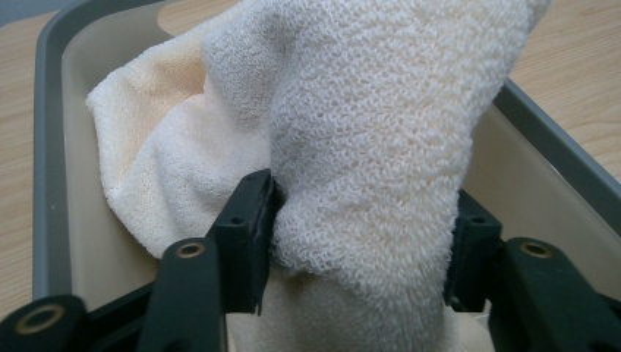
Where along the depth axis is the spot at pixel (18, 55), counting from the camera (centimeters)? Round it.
approximately 30 centimeters
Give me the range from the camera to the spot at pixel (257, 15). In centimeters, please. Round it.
approximately 9 centimeters
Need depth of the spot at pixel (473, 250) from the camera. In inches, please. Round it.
approximately 3 inches
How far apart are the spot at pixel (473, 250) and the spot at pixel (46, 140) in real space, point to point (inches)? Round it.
approximately 6 inches
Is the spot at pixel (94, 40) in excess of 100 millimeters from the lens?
yes
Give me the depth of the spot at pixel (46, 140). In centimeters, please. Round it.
approximately 13 centimeters
